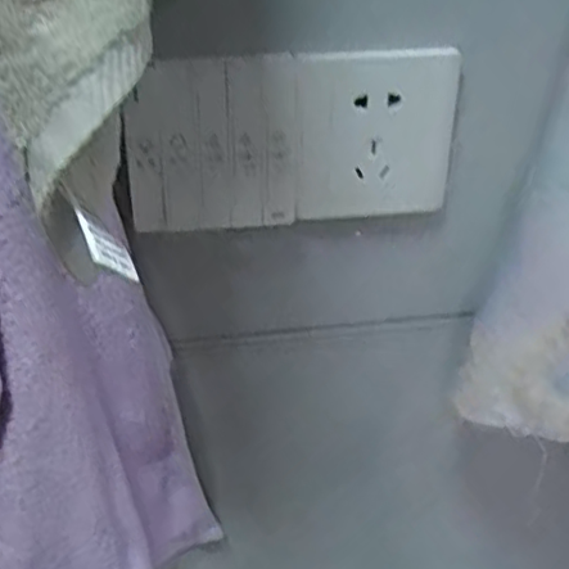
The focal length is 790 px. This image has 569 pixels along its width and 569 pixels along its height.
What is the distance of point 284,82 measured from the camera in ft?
1.262

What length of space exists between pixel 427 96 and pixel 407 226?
0.243ft

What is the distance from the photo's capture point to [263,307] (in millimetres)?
452

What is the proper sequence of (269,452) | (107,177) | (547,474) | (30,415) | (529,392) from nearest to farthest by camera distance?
1. (107,177)
2. (30,415)
3. (529,392)
4. (269,452)
5. (547,474)

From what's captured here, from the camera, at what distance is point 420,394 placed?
502 mm

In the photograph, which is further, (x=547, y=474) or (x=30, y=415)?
(x=547, y=474)

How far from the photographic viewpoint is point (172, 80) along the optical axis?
0.371 m

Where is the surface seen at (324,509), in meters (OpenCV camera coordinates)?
(0.028, 0.160, 0.560)

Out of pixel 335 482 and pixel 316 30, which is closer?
pixel 316 30

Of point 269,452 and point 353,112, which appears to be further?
point 269,452

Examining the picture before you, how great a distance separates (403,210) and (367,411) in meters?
0.143

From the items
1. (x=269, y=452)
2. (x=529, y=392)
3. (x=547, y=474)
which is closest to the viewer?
(x=529, y=392)

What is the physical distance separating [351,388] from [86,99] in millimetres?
300

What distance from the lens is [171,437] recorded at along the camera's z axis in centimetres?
47.5

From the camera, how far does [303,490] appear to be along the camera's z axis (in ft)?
1.787

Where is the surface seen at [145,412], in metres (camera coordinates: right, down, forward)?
(-0.081, 0.075, 0.453)

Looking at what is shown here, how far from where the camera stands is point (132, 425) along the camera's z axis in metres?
0.456

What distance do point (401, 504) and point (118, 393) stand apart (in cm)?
23.7

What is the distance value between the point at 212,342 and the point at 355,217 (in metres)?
0.111

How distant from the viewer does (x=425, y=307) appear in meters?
0.476

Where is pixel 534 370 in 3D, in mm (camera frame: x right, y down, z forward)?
(132, 45, 419)

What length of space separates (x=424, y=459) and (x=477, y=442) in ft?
0.121

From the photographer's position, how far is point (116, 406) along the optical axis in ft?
1.456
